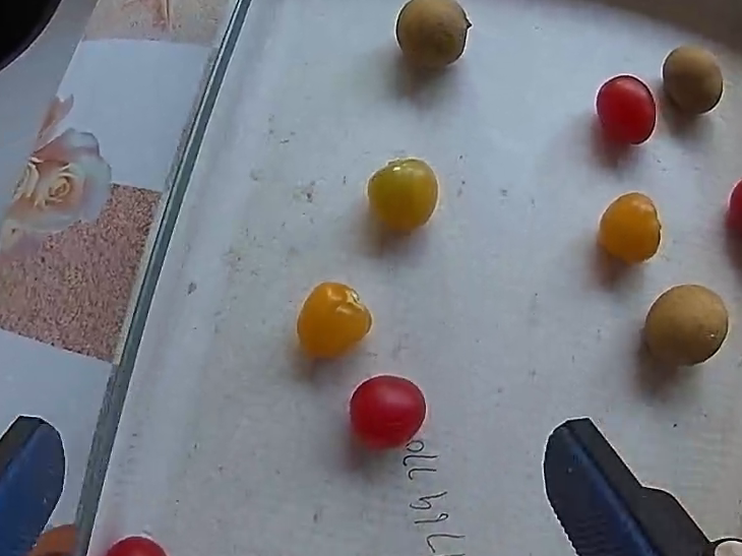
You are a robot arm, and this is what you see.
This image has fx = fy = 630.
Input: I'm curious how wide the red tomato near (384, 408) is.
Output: ~2.1 cm.
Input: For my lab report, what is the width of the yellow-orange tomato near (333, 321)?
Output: ~2.2 cm.
